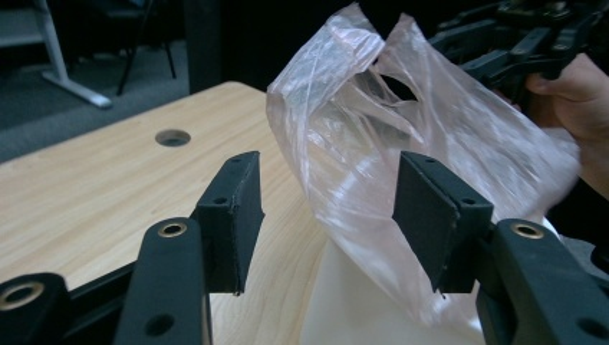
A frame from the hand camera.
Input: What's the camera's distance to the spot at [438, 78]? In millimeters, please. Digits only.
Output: 179
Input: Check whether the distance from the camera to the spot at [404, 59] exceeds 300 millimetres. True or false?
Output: False.
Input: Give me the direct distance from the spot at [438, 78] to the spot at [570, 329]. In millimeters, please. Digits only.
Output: 159
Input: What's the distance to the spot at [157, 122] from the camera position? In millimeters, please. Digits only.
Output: 484
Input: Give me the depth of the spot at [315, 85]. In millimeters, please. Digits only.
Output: 175
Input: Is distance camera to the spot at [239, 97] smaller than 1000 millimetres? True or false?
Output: True.
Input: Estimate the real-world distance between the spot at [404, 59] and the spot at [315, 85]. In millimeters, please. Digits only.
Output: 56
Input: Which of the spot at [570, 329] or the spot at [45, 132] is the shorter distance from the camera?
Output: spot at [570, 329]
